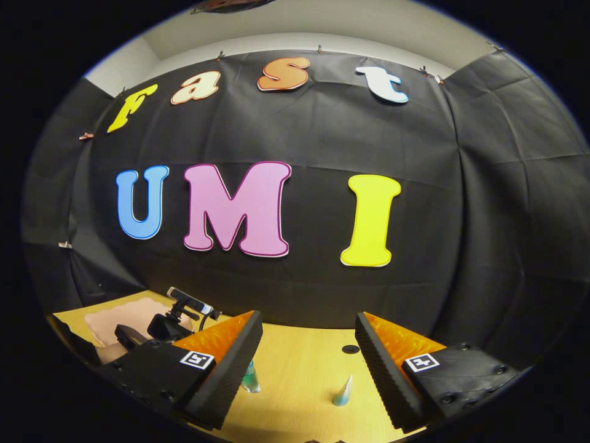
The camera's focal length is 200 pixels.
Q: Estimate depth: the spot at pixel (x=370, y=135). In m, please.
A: In camera coordinates, the spot at pixel (x=370, y=135) has a depth of 0.544 metres.
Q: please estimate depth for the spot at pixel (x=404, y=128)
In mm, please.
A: The range from the camera to the spot at pixel (x=404, y=128) is 535 millimetres.
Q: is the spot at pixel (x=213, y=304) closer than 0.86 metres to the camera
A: Yes.
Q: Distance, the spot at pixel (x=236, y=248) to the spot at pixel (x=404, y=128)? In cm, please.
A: The real-world distance between the spot at pixel (x=236, y=248) and the spot at pixel (x=404, y=128) is approximately 72.6 centimetres.
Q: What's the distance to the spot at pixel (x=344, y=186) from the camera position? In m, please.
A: From where the picture was taken, the spot at pixel (x=344, y=186) is about 0.547 metres away.
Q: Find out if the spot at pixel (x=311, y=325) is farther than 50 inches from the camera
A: No.
